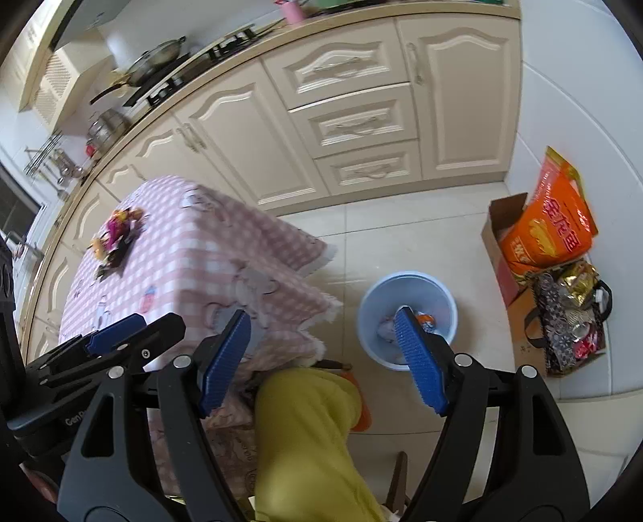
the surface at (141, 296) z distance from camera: 215 millimetres
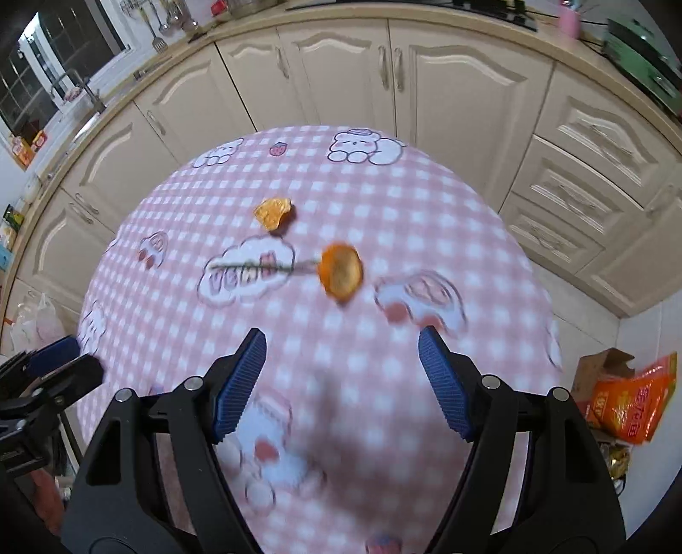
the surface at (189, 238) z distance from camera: 247 millimetres
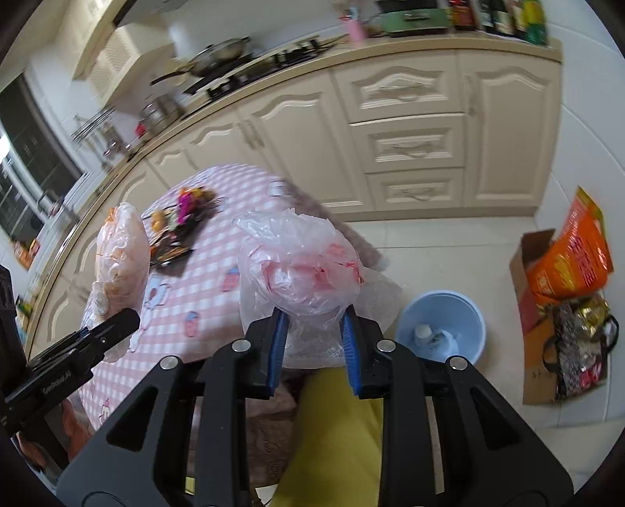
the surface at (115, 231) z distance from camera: 122 millimetres
